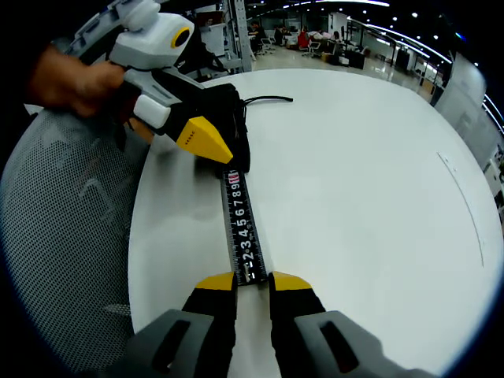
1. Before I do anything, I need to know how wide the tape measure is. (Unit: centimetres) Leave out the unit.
2.3
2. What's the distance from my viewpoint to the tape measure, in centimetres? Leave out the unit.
11.5
